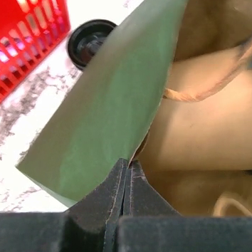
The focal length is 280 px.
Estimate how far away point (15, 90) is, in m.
0.45
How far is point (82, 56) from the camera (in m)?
0.44
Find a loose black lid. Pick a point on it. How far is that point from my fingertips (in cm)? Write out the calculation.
Where the fingertips would meet: at (128, 165), depth: about 14.9 cm
Loose black lid: at (89, 40), depth: about 44.8 cm
Forward = object depth - fingertip depth = 44.8 - 14.9 = 29.9 cm
Right of the fingertips: about -7.6 cm
Down from the fingertips: about -16.3 cm
Distance = sqrt(forward^2 + right^2 + down^2) = sqrt(29.9^2 + (-7.6)^2 + (-16.3)^2) = 34.9 cm
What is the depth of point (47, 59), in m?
0.46
